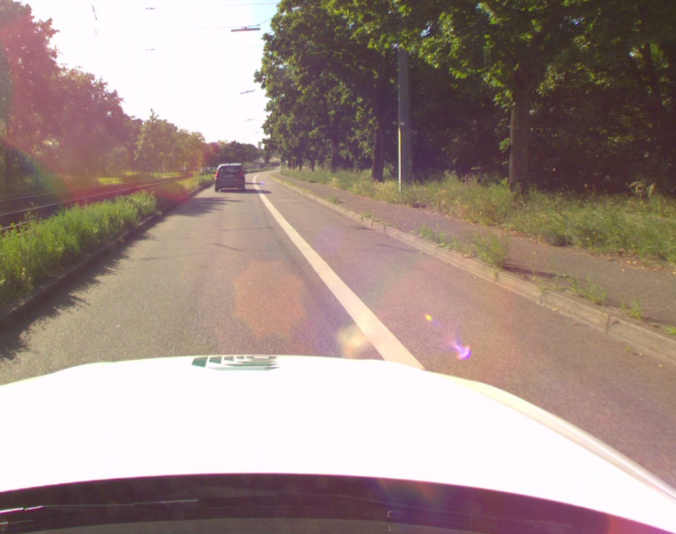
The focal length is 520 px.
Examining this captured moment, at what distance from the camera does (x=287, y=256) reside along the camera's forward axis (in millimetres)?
8482

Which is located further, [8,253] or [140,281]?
[140,281]

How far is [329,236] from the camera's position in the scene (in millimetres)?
10872

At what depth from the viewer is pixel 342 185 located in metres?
26.0

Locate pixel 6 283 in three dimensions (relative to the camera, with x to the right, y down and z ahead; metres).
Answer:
(-3.51, 0.24, 5.11)

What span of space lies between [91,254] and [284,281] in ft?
10.3

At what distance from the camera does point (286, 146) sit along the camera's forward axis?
185ft

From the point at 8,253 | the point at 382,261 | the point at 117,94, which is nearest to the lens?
the point at 8,253

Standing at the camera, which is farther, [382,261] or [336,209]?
[336,209]

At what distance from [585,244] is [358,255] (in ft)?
11.2

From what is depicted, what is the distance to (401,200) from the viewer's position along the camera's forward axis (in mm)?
17427

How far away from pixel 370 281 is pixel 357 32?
7.40 m

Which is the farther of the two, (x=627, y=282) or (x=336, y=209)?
(x=336, y=209)

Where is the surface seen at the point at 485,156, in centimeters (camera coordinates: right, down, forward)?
(654, -506, 2525)

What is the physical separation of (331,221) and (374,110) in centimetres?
1126

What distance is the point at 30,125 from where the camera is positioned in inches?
1304

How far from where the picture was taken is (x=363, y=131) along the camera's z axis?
3888cm

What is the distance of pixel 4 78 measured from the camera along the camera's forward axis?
32627 millimetres

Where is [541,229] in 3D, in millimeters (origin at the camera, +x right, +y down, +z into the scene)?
(3297, -692, 9732)

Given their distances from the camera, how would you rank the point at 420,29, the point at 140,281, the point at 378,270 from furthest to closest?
the point at 420,29 > the point at 378,270 > the point at 140,281

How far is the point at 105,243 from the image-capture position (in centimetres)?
858

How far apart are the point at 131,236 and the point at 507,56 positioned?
9080 millimetres

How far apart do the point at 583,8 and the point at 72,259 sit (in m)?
7.93
